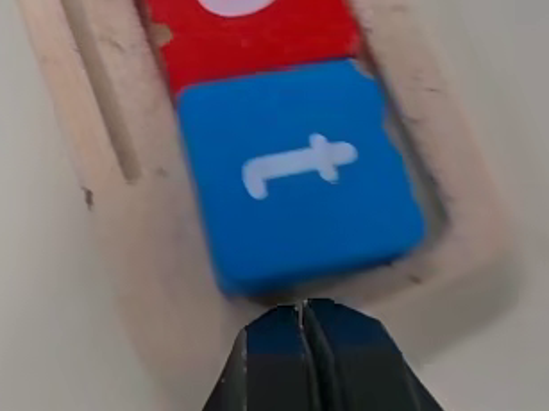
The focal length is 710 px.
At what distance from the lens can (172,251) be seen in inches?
4.57

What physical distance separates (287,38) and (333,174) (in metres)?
0.027

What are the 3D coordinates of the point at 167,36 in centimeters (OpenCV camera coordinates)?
(-1.9, -2.9, 12.4)

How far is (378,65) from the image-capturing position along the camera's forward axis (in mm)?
129

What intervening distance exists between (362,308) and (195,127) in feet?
0.131

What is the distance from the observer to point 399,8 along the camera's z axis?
0.133 m

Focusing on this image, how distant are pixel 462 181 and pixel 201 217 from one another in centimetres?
4.5

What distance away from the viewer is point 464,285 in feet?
0.404

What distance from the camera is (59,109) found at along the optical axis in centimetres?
12.6

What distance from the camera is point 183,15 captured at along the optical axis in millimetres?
125

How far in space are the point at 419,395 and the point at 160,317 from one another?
54 mm

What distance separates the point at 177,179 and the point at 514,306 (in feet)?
0.205

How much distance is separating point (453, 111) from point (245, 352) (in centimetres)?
6.8

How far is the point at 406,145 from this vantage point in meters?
0.123

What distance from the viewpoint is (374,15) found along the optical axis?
0.132m

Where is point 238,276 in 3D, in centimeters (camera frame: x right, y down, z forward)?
(-0.5, 1.1, 10.6)

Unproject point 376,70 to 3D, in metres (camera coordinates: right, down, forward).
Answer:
(0.018, -0.024, 0.129)

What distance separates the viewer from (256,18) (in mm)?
124
